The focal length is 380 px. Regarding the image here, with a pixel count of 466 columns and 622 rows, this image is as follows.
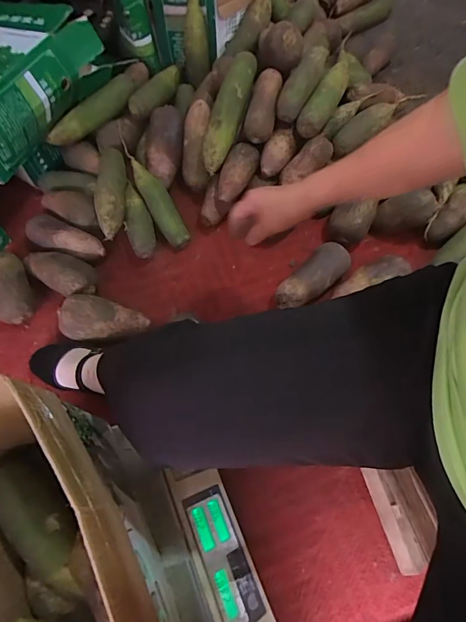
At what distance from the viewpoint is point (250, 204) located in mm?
514

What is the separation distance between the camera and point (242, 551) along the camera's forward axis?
568mm

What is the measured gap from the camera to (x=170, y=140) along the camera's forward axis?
0.833 meters

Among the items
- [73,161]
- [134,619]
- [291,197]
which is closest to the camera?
[134,619]

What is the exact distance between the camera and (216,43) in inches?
35.20

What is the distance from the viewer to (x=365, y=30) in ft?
3.601

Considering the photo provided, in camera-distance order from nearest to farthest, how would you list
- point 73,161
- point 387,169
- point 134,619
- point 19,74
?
point 134,619 < point 387,169 < point 19,74 < point 73,161

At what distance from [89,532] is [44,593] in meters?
0.229

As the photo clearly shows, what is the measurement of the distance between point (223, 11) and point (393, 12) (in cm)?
61.4

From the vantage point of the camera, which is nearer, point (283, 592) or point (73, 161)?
point (283, 592)

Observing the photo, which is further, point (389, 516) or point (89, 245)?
point (89, 245)

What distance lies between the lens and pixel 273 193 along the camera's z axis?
497 millimetres

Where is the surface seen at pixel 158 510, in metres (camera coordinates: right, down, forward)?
(-0.101, 0.272, 0.522)

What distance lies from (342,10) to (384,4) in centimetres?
18.2

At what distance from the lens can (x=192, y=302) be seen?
76.1 centimetres

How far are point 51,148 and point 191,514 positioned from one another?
78.7cm

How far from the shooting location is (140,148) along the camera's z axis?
888mm

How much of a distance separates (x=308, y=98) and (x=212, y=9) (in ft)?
1.011

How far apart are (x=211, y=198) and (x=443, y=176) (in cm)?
47.6

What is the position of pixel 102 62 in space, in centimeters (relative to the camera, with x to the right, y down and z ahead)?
(-29.4, -55.7, 85.8)

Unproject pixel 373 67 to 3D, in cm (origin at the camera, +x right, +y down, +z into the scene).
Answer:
(38.4, -66.3, 104.3)

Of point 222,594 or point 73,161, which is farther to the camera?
point 73,161

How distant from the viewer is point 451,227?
76.1 centimetres
